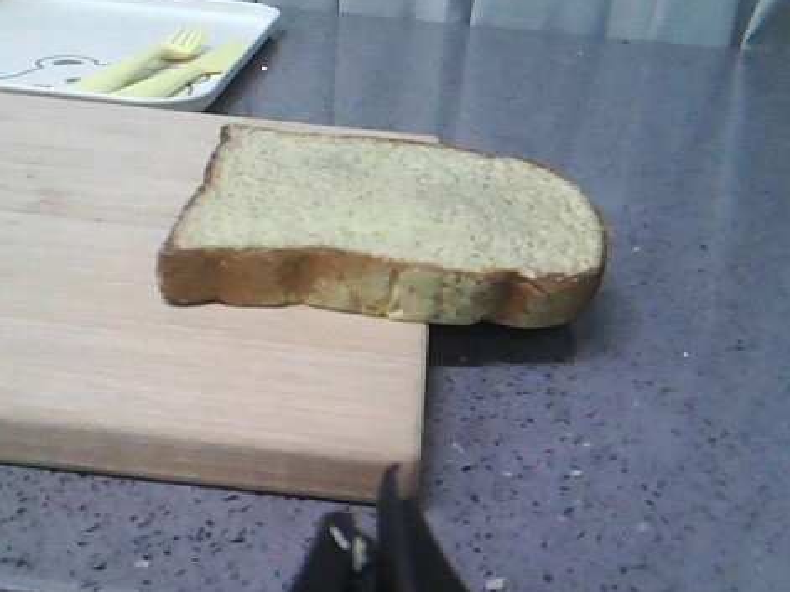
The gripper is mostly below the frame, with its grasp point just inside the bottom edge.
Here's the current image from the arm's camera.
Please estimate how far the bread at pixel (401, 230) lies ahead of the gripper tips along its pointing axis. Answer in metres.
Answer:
About 0.167 m, forward only.
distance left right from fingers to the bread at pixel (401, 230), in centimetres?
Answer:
It comes to 1.0 cm right.
